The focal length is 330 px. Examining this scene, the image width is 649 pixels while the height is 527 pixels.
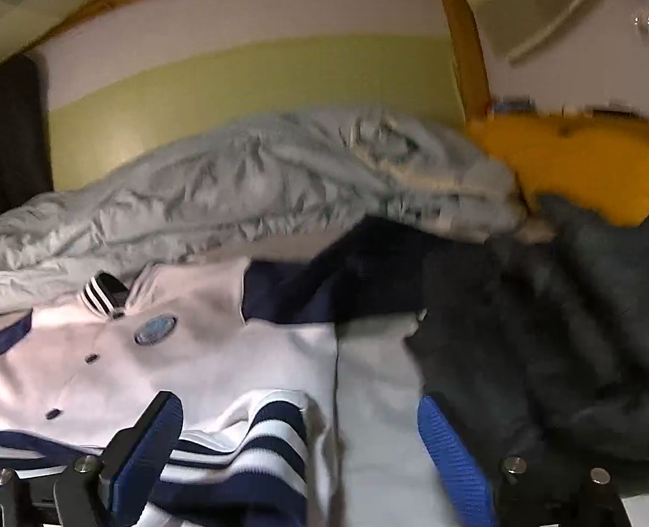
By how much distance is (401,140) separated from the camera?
70.8 cm

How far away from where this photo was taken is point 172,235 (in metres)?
0.636

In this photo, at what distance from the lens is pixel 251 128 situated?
823mm

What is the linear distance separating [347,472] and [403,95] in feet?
3.684

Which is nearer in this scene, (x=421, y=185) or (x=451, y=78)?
(x=421, y=185)

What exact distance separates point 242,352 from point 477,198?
55.3 centimetres

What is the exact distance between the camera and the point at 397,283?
374mm

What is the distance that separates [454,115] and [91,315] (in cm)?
123.1

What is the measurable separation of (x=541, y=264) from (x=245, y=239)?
0.596 metres

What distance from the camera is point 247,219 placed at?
0.696m

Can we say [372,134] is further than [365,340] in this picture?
Yes

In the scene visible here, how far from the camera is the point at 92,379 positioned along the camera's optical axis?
0.281 m

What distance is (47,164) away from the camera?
0.801 metres

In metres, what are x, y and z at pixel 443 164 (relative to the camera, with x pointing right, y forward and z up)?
(0.258, 0.667, 0.218)

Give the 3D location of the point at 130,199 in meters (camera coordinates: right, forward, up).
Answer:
(-0.425, 0.641, 0.155)

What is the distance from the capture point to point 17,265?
1.740 feet

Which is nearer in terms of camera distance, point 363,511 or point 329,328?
point 363,511
